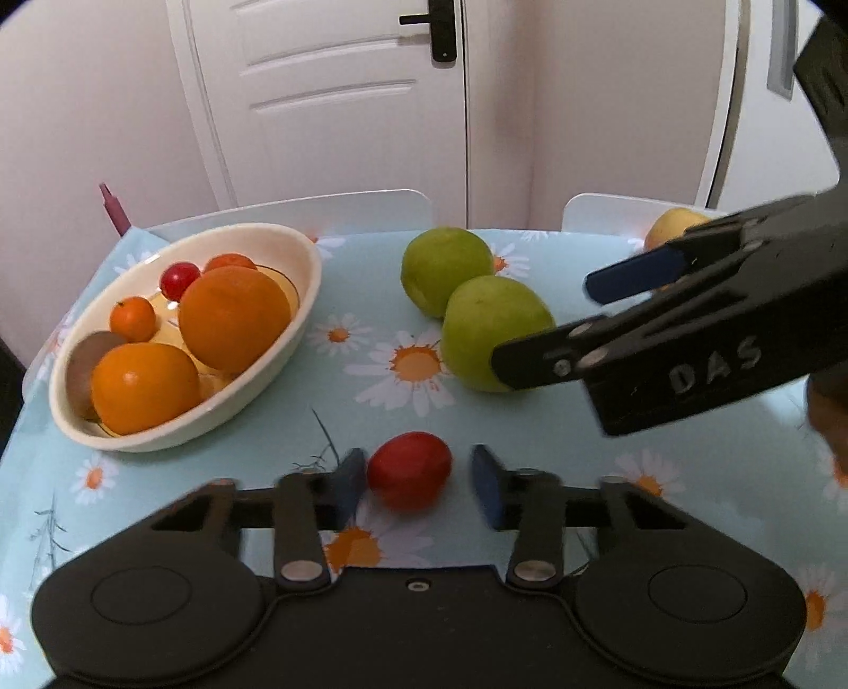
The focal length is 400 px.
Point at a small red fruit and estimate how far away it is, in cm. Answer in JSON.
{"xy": [411, 467], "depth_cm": 14.3}
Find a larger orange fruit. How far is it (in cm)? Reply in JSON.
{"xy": [233, 312], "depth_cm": 17.4}
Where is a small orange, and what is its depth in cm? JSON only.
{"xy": [142, 383], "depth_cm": 14.7}
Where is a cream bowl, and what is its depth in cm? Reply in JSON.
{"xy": [278, 247], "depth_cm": 25.9}
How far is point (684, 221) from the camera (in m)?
0.205
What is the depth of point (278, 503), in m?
0.085
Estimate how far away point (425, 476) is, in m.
0.143
